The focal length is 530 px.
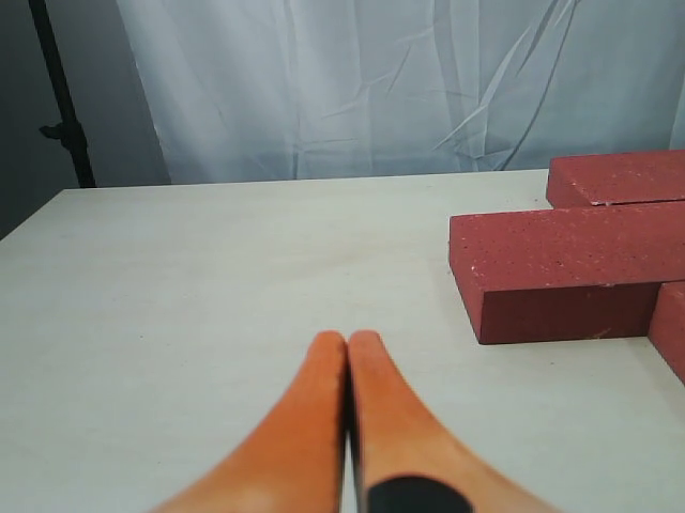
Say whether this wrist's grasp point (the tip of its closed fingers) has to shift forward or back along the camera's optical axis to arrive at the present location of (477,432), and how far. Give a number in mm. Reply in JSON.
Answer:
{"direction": "forward", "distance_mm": 211}

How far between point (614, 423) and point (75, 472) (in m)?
0.332

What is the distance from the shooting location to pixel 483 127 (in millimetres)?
705

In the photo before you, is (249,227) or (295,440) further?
(249,227)

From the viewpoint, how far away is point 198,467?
0.321m

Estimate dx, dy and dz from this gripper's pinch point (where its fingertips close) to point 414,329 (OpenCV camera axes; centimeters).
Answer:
(5.7, 4.6, 30.0)

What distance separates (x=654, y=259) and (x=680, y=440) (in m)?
0.137

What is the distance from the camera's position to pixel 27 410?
37.1 centimetres

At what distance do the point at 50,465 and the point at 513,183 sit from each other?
0.550 meters

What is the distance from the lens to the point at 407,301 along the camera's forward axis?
45.3 centimetres

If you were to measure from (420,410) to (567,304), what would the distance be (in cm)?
33.7

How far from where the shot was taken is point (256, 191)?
680 mm

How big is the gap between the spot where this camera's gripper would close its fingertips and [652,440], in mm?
286

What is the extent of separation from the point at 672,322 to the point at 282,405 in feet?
1.201

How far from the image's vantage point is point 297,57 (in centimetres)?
66.9

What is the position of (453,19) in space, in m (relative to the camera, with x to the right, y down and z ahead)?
(0.135, -0.257, 0.642)

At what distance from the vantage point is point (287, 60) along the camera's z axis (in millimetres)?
670

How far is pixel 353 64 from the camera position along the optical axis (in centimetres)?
67.0

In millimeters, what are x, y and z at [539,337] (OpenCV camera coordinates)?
(149, 79, 397)

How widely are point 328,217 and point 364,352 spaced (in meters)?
0.502

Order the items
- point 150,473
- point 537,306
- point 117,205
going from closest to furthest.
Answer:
point 150,473, point 537,306, point 117,205

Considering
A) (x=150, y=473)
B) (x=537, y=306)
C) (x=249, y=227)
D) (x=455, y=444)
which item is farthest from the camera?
(x=249, y=227)

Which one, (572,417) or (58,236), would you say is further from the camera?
(58,236)

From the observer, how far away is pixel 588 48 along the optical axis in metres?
0.652

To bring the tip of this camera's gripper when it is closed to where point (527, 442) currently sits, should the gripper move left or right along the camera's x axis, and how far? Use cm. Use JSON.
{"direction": "right", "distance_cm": 11.1}

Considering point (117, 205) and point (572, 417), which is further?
point (117, 205)

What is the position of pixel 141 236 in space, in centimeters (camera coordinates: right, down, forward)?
(-22.2, 0.5, 58.9)
